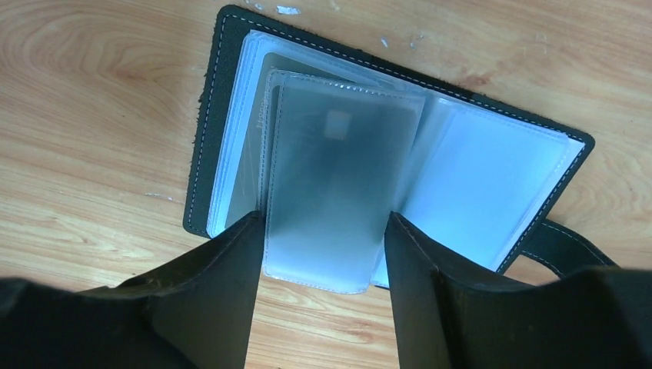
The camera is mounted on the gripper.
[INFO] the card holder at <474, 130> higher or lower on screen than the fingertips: higher
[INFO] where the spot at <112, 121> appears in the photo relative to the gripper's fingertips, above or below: above
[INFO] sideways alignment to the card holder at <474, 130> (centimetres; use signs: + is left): -6.5
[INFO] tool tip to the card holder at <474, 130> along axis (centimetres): 1.7
